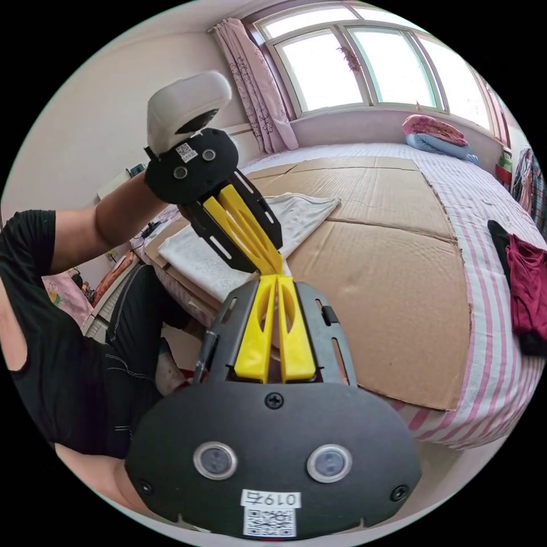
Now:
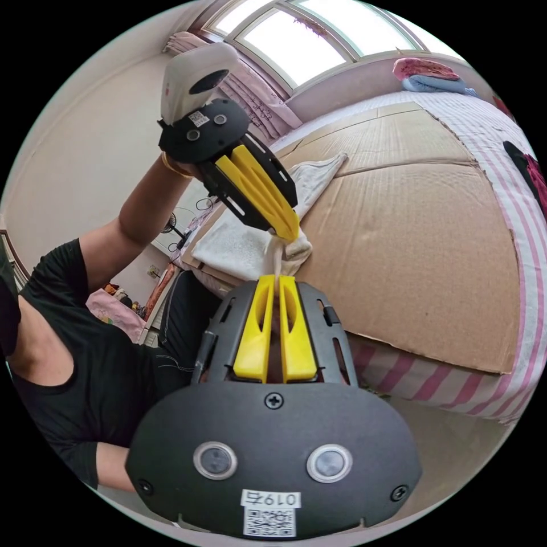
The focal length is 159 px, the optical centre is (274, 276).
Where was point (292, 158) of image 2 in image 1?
[283, 181]
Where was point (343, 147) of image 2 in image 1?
[337, 190]
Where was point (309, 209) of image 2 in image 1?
[298, 246]
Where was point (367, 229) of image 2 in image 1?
[350, 282]
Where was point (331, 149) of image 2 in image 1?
[325, 187]
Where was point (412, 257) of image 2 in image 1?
[385, 316]
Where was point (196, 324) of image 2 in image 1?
[148, 326]
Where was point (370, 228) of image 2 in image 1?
[353, 282]
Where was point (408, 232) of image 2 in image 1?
[384, 294]
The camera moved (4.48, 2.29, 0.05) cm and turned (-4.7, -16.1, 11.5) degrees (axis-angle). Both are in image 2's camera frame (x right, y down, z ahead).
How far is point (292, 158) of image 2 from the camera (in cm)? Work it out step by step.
In image 1: (283, 181)
Lens distortion: too large to triangulate
Estimated depth: about 59.1 cm
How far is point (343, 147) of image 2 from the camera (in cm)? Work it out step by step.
In image 1: (337, 190)
Lens distortion: too large to triangulate
Estimated depth: about 34.1 cm
